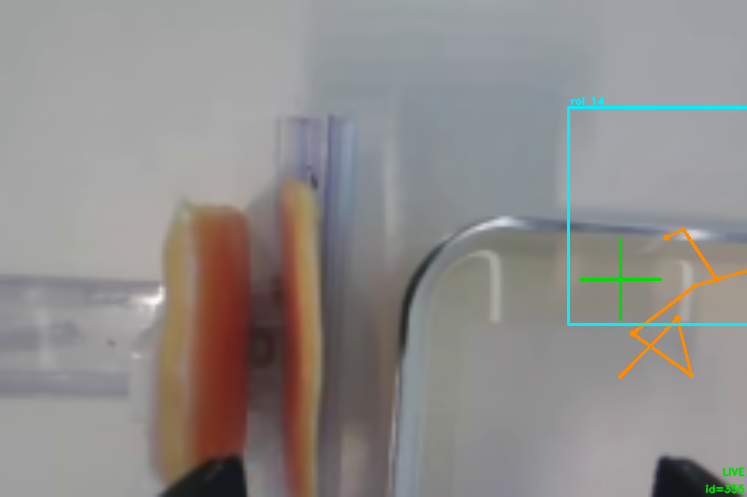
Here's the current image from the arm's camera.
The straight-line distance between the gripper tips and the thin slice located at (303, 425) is 34 millimetres.
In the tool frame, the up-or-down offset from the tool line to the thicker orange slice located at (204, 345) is 17 millimetres up.
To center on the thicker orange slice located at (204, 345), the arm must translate left.
